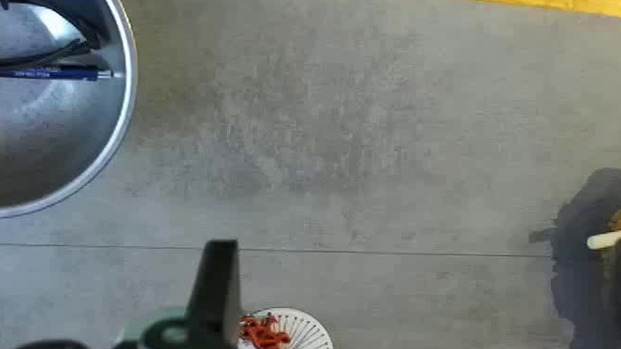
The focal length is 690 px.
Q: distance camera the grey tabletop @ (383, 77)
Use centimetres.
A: 56.7 cm
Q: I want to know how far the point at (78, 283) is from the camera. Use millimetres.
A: 553 mm
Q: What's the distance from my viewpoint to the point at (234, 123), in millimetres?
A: 549 mm
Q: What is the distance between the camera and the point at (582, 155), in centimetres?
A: 62.9 cm
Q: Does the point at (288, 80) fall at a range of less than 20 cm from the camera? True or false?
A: false
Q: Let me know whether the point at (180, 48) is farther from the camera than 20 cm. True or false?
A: true
